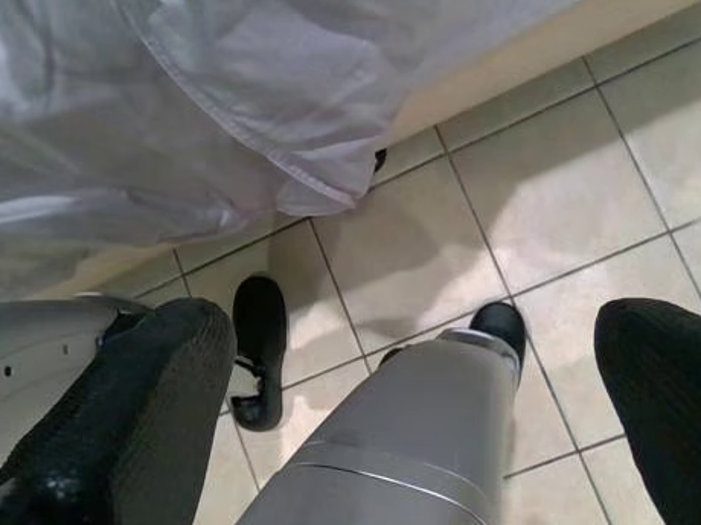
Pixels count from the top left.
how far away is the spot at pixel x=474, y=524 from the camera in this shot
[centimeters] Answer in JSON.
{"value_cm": 17.8}

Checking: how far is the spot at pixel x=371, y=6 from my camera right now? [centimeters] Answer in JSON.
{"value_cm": 29.5}

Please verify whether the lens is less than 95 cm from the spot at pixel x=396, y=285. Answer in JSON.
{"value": true}

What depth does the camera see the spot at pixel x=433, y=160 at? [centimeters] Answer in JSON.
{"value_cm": 69.3}

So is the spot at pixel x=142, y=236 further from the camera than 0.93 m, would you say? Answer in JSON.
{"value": false}

